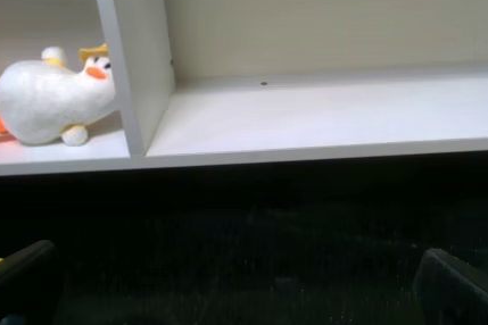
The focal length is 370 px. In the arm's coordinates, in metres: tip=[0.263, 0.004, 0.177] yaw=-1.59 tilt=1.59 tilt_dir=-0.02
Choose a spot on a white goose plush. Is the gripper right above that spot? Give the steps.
White goose plush: at (52, 100)
Spot straight below the gripper: below the image
Gap right in the image ≈ -0.167 m
Gap up in the image ≈ 0.218 m
Image right, in the arm's axes = (cos(yaw), sin(yaw)) = (cos(-1.59), sin(-1.59)) = (-0.019, -1.000)
Image up, in the arm's axes = (-sin(yaw), cos(yaw)) = (1.000, -0.019)
Move = gap right × image right + gap up × image up = -0.167 × (-0.019, -1.000) + 0.218 × (1.000, -0.019) = (0.221, 0.163) m
Target = tip + move = (0.263, 0.004) + (0.221, 0.163) = (0.484, 0.167) m
Length of the move = √(0.221² + 0.163²) = 0.275 m
Lined up (within 0.02 m)? 0.275 ≥ 0.02, so no
